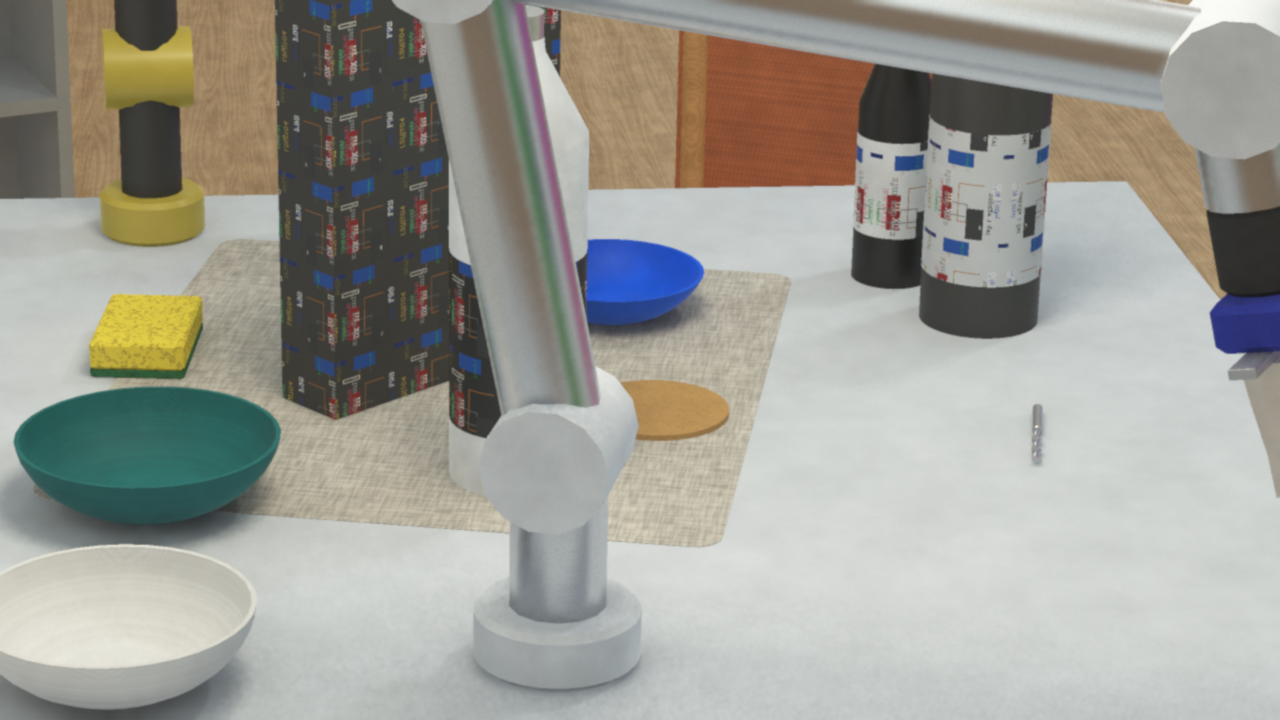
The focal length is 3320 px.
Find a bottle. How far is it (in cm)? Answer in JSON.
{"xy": [891, 178], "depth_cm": 248.6}
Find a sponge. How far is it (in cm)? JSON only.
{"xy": [146, 336], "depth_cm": 231.9}
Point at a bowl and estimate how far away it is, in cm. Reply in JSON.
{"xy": [120, 623], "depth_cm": 193.2}
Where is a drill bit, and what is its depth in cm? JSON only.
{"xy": [1037, 431], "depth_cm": 224.2}
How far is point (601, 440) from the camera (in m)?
1.84
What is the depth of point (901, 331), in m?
2.43
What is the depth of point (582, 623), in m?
1.89
